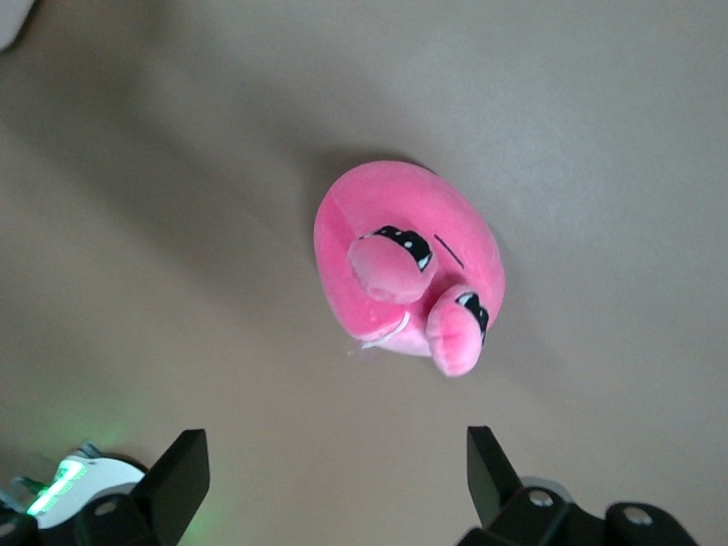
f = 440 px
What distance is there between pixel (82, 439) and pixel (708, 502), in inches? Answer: 31.4 inches
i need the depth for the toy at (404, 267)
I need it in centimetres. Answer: 27.0 centimetres
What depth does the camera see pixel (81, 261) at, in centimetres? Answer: 52.6 centimetres
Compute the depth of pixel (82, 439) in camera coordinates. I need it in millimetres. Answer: 618 millimetres
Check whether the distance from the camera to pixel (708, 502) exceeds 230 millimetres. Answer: Yes
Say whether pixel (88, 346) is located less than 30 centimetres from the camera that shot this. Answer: No
